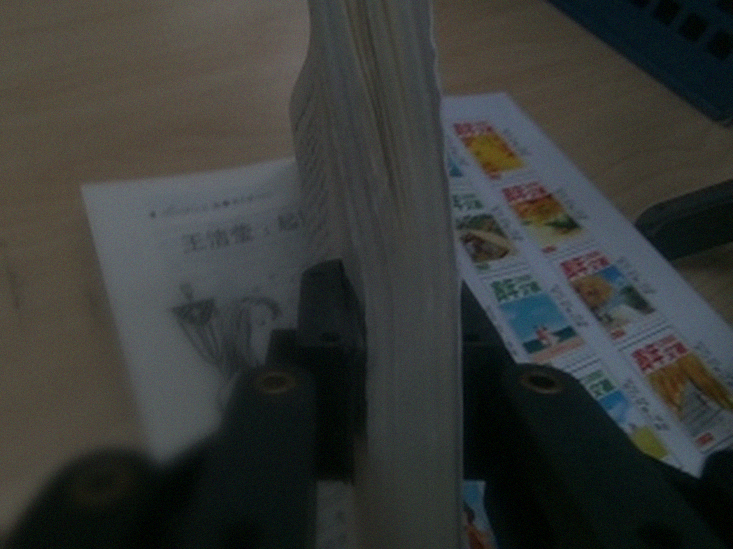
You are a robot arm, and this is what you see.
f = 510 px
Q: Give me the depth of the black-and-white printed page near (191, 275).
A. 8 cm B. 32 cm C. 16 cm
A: C
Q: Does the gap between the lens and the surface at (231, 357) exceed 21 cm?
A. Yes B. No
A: B
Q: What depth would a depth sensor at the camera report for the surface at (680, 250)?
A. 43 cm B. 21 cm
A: B
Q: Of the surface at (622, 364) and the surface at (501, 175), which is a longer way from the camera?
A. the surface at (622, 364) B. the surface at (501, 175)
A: B
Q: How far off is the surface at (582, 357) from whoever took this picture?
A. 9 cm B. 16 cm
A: B
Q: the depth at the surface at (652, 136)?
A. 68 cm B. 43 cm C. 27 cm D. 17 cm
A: C
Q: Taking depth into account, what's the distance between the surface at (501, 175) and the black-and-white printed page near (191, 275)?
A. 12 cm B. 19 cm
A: A
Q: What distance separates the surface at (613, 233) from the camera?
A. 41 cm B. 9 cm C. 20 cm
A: C
